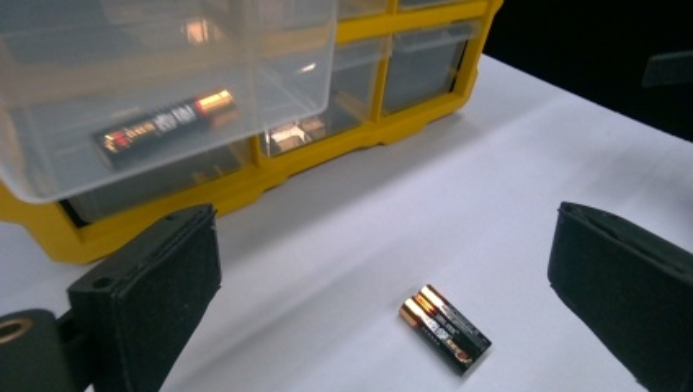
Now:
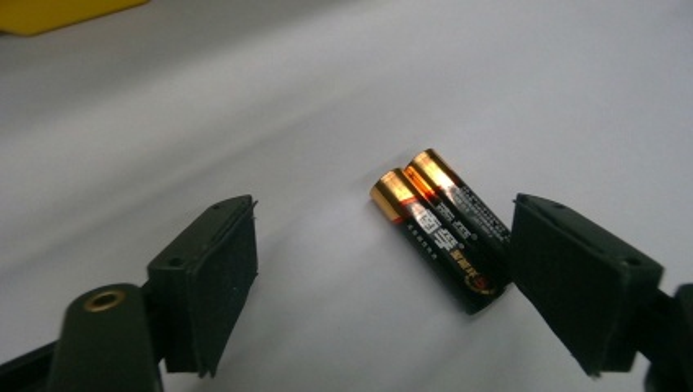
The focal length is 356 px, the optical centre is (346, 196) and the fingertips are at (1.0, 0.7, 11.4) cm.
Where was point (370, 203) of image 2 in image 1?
[398, 316]
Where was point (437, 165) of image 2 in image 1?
[433, 293]
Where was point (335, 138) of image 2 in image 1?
[374, 279]
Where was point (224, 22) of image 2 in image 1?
[301, 209]
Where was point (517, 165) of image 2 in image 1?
[479, 290]
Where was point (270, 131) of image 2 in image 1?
[337, 276]
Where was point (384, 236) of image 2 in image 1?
[408, 334]
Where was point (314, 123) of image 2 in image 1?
[361, 270]
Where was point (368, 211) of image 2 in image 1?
[398, 321]
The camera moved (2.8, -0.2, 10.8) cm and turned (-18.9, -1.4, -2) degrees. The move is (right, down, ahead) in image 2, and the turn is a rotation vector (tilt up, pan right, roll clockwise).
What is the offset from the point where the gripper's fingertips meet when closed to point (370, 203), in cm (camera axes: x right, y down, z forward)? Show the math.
Same point in image 1: (398, 316)
Lens distortion: small
Corrected for the turn = (398, 316) rotated by (18.9, 1.4, 2) degrees = (402, 196)
Shift in x = 402 - 370 = 32 px
Pixels from centre = 402 - 346 = 56 px
Depth = (focal length * move right - pixels from centre * move ahead) / shift = (356 * 2.8 - 56 * 10.8) / 32 = (996.8 - 604.8) / 32 = 392 / 32 = 12.2 cm
Right of the camera = (x - centre x) * depth / focal length = (370 - 346) * 12.2 / 356 = 0.8 cm
Down from the camera = (y - centre y) * depth / focal length = (203 - 196) * 12.2 / 356 = 0.2 cm
Offset = (right, down, depth) - fingertips = (0.8, 0.2, 12.2) - (1.0, 0.7, 11.4) = (-0.2, -0.5, 0.8) cm
Between the fingers? maybe
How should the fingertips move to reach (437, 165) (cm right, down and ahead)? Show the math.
Same point in image 1: (433, 293)
Lens distortion: small, but the point shifts too little to triangulate reliably
Depth by eye ~ 12.1 cm
Right of the camera = (x - centre x) * depth / focal length = (437 - 346) * 12.1 / 356 = 3.1 cm
Down from the camera = (y - centre y) * depth / focal length = (165 - 196) * 12.1 / 356 = -1.1 cm
Offset = (right, down, depth) - fingertips = (3.1, -1.1, 12.1) - (1.0, 0.7, 11.4) = (2.1, -1.8, 0.7) cm
Between the fingers? maybe
